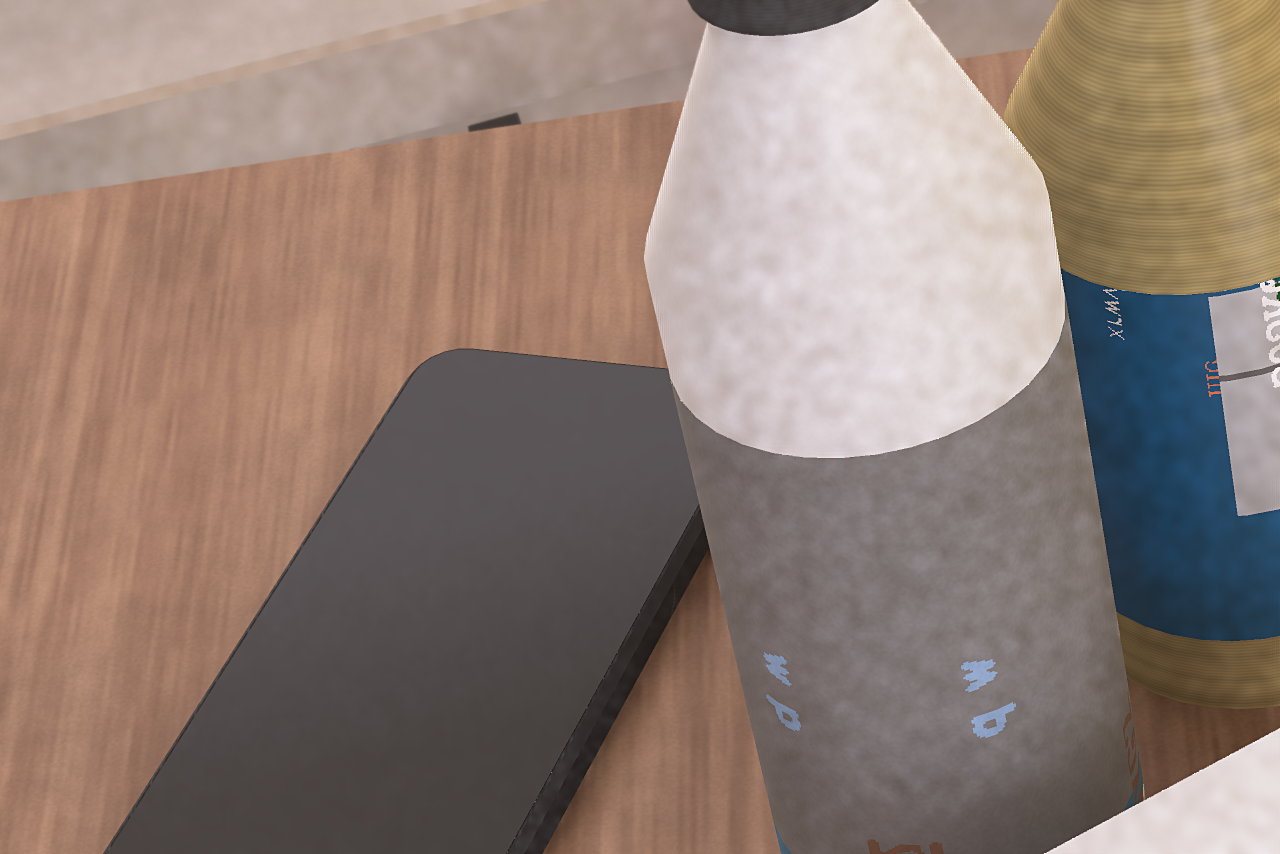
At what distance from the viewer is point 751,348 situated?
605mm

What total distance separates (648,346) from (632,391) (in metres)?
0.03

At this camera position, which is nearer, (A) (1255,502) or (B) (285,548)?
(A) (1255,502)

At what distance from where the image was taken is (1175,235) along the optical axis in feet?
2.16

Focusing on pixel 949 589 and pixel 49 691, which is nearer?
pixel 949 589

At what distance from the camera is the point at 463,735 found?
0.74 m

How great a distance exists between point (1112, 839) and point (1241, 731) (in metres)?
0.10

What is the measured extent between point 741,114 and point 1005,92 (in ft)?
0.91

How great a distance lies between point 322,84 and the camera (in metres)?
2.02

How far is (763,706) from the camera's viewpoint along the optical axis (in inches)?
25.95

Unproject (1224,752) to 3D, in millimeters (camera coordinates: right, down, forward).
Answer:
(94, 52, 712)

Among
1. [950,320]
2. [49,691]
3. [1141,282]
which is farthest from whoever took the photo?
[49,691]

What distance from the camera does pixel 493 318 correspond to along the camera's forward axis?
2.752 ft

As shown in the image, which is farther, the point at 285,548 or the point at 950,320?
the point at 285,548

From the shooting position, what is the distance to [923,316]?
600 mm

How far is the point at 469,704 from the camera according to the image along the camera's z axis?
742 mm

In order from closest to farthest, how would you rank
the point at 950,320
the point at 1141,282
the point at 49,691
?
the point at 950,320, the point at 1141,282, the point at 49,691

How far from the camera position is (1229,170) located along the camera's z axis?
2.150 ft

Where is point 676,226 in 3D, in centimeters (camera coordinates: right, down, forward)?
(0.5, -2.8, 61.1)

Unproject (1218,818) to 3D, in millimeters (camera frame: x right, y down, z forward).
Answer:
(81, 55, 624)

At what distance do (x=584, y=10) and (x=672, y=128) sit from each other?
3.790 feet

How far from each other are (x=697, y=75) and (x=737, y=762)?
0.537 ft

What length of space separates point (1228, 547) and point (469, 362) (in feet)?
0.57
